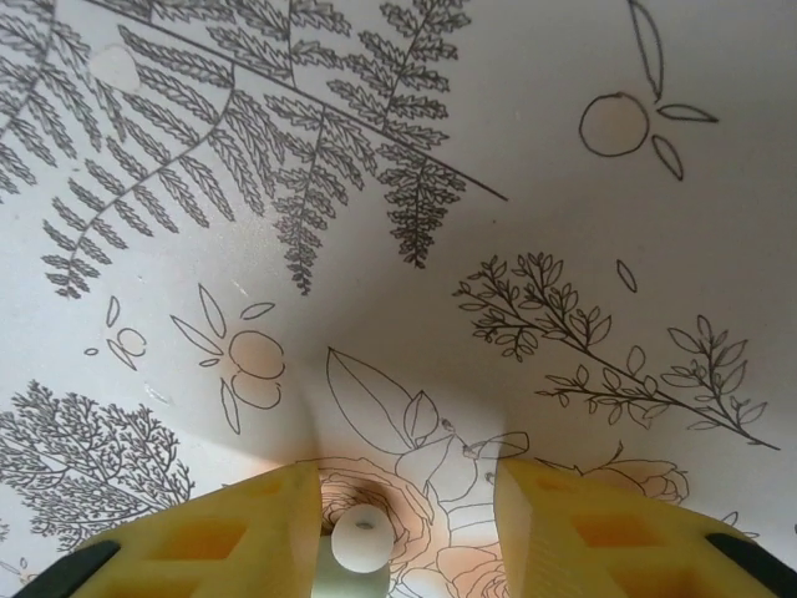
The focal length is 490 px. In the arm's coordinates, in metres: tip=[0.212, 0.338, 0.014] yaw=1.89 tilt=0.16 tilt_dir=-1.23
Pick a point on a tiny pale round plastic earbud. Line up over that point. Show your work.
Tiny pale round plastic earbud: at (355, 538)
Spot straight below the gripper: (409, 475)
Error right in the image ≈ -0.012 m
Error up in the image ≈ -0.016 m
Image right, in the arm's axes = (cos(yaw), sin(yaw)) = (cos(1.89), sin(1.89)) = (-0.314, 0.949)
Image up, in the arm's axes = (-sin(yaw), cos(yaw)) = (-0.949, -0.314)
Move = error right · image right + error up · image up = -0.012 · (-0.314, 0.949) + (-0.016) · (-0.949, -0.314) = (0.019, -0.006) m
Target = tip + move = (0.212, 0.338) + (0.019, -0.006) = (0.231, 0.332) m
Length of the move = √(0.019² + (-0.006)²) = 0.01992 m
Already lined up (within 0.02 m)? 0.01992 < 0.02, so yes
